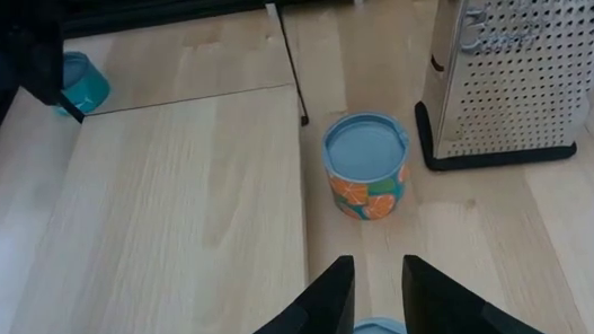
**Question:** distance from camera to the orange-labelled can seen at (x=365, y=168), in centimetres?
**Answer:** approx. 26.4 centimetres

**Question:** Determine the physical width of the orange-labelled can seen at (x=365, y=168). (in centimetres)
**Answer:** approx. 5.7 centimetres

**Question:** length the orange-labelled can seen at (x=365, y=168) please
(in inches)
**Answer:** approx. 3.2 inches

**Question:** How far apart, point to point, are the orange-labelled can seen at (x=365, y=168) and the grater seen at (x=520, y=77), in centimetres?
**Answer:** approx. 12.0 centimetres

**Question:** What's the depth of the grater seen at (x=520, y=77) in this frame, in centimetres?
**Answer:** approx. 24.4 centimetres

